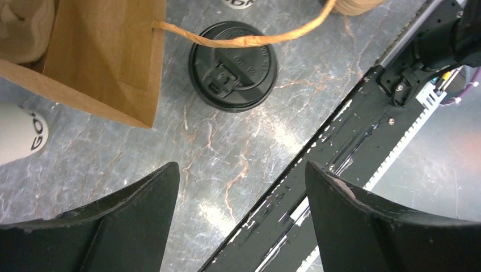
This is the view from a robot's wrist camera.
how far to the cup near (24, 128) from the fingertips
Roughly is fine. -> 10 inches
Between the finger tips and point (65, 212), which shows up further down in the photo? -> point (65, 212)
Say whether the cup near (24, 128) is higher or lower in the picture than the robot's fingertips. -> higher
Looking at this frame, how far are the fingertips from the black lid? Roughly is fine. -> 5 inches
